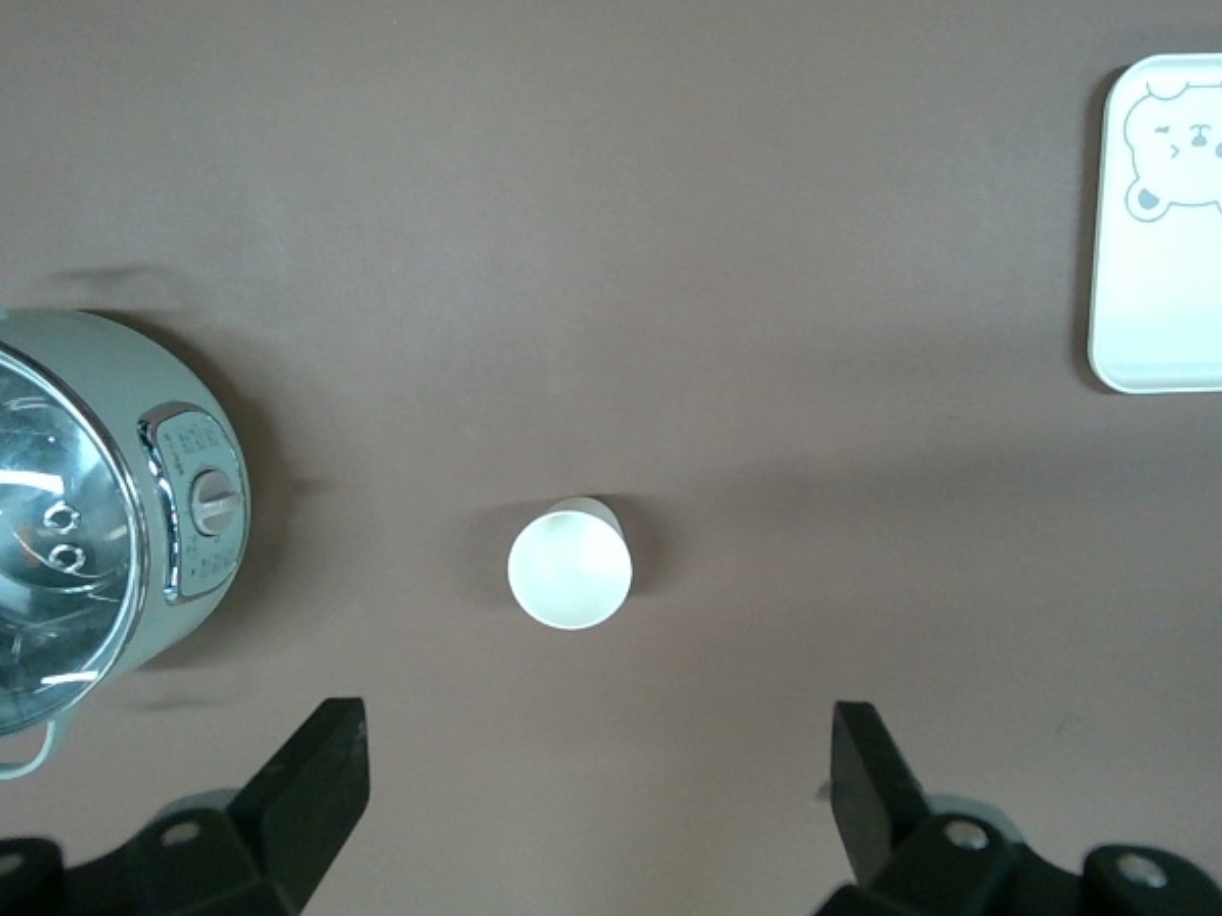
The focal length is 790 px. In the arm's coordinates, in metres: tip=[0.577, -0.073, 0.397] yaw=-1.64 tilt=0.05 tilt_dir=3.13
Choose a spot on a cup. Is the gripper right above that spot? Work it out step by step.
Cup: pixel (568, 564)
Going straight down, the gripper lands at: (633, 457)
Gap right in the picture ≈ -0.040 m
Gap up in the picture ≈ -0.054 m
Picture right, in the arm's axes = (cos(yaw), sin(yaw)) = (cos(-1.64), sin(-1.64)) = (-0.069, -0.998)
Picture up, in the arm's axes = (-sin(yaw), cos(yaw)) = (0.998, -0.069)
Move = gap right · picture right + gap up · picture up = -0.040 · (-0.069, -0.998) + (-0.054) · (0.998, -0.069) = (-0.051, 0.044) m
Goal = tip + move = (0.577, -0.073) + (-0.051, 0.044) = (0.526, -0.029) m
Length of the move = √((-0.051)² + 0.044²) = 0.067 m
Lined up (within 0.02 m)? 0.067 ≥ 0.02, so no
